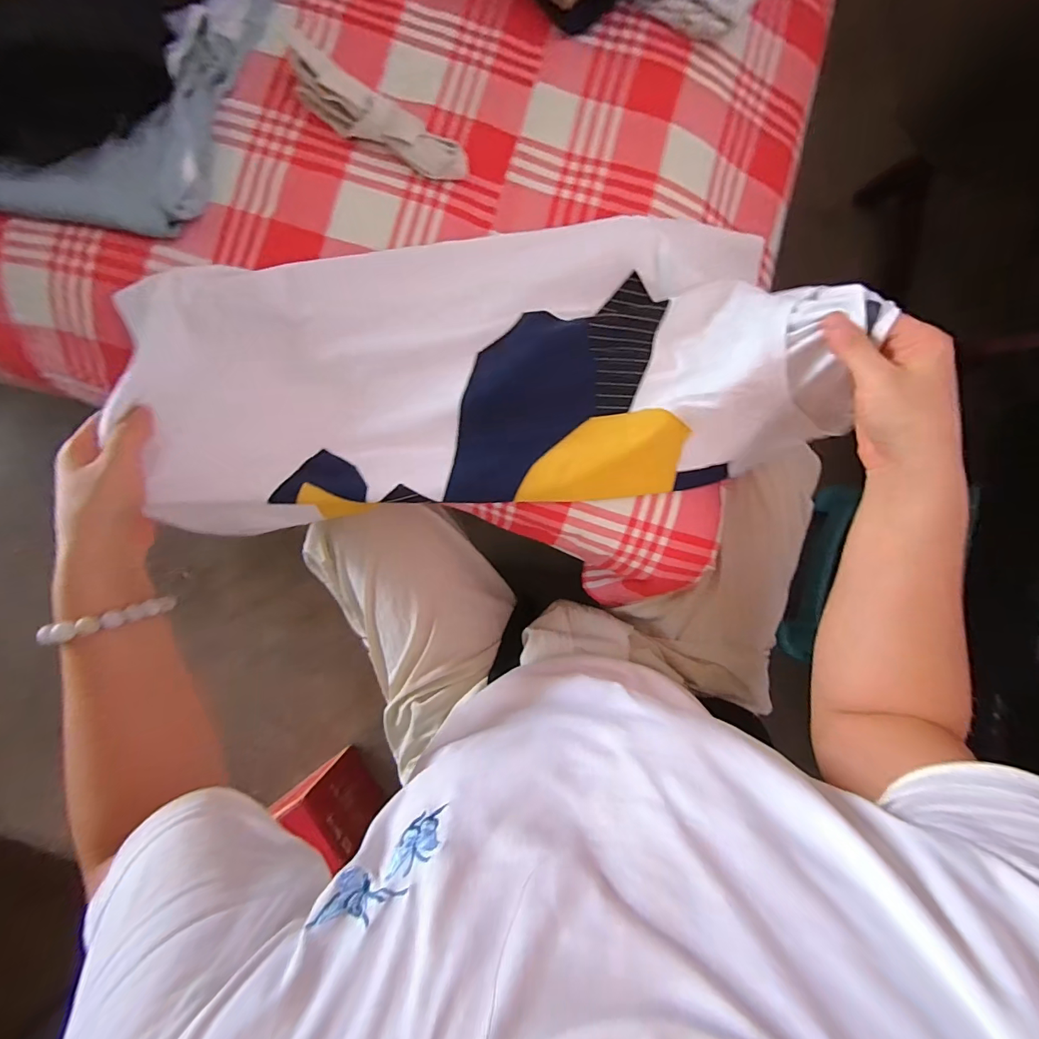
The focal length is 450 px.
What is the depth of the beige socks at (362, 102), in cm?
39.8
